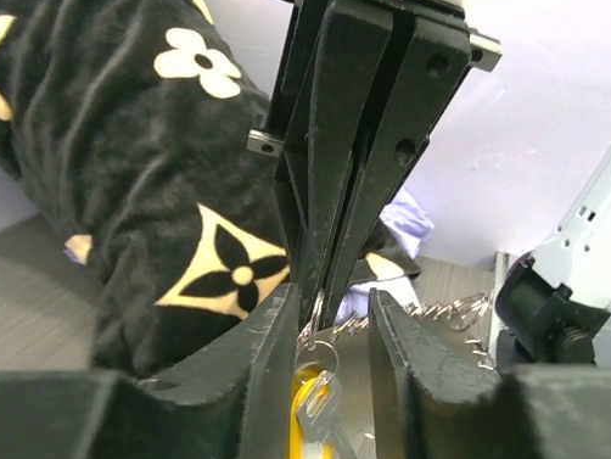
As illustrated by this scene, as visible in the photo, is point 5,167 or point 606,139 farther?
point 606,139

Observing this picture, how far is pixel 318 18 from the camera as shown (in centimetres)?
16.9

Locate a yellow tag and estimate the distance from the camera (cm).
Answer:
(303, 440), 17.1 cm

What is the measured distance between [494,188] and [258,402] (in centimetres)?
71.5

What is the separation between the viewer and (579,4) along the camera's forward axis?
58.2cm

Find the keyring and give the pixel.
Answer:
(314, 320)

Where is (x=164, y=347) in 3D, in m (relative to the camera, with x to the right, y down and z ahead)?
(-0.135, 0.114, 0.467)

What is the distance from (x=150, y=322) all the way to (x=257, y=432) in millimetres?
420

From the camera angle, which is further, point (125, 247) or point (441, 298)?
point (441, 298)

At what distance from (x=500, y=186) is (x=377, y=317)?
2.202ft

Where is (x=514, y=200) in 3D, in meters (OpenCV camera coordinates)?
(0.323, -0.045, 0.717)

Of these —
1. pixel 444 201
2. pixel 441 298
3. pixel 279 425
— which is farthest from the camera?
pixel 444 201

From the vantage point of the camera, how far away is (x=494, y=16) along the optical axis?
2.041ft

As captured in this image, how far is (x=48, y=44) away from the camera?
0.514m

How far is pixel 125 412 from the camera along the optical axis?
3.7cm

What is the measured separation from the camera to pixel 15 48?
520 millimetres

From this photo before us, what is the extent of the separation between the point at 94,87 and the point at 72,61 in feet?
0.125

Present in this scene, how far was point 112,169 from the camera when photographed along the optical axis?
508 mm

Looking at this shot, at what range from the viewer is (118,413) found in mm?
36
